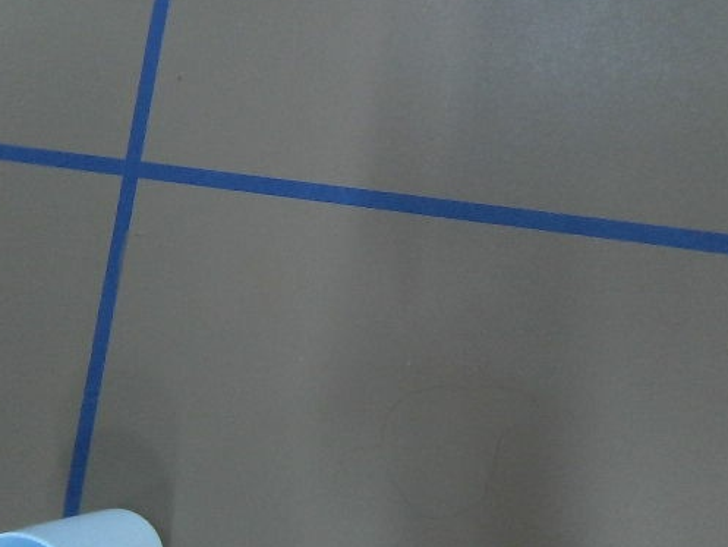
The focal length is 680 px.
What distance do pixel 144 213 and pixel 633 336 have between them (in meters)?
0.280

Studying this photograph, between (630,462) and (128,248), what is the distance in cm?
30.0

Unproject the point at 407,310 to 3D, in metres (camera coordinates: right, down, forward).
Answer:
(0.024, 0.020, 0.362)

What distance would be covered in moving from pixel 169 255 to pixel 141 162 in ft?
0.194

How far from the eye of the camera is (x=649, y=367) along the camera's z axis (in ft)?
1.089

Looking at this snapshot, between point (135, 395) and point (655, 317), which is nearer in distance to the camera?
point (655, 317)

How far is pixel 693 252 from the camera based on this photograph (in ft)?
1.083

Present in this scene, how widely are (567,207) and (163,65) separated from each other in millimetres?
248

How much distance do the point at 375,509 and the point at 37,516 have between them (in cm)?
20.2

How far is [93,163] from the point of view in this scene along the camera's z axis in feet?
1.349

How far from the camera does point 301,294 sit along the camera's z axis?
376mm

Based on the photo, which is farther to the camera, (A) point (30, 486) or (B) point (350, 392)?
(A) point (30, 486)

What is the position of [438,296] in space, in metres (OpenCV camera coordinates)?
(0.040, 0.013, 0.359)

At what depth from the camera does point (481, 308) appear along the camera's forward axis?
0.353m

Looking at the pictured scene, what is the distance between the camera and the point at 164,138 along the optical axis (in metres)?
0.401

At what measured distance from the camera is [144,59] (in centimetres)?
40.8

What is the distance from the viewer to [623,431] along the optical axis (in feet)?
1.093

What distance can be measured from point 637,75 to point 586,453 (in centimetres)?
19.5

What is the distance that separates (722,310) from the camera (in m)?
0.325

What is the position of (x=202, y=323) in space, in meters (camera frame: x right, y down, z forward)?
(-0.091, 0.028, 0.388)

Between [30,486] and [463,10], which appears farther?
[30,486]

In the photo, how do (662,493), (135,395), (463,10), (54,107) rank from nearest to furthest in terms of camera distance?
(662,493), (463,10), (135,395), (54,107)

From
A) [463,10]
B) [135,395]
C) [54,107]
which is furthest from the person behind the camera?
[54,107]
